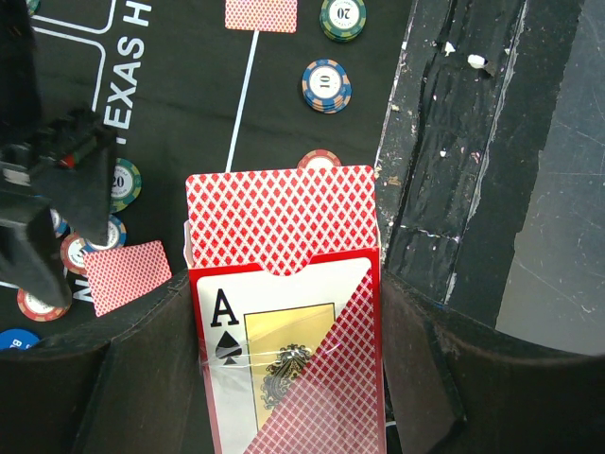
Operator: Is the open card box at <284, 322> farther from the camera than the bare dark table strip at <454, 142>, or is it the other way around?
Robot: The bare dark table strip
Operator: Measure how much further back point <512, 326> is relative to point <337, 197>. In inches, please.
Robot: ~9.4 in
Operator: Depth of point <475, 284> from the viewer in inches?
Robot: ~14.1 in
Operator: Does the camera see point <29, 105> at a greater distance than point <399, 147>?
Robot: No
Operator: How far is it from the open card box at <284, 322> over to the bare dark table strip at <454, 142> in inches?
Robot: ~11.6 in
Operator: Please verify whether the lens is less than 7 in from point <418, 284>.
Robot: No
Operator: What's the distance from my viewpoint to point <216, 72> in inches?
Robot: ~12.9 in
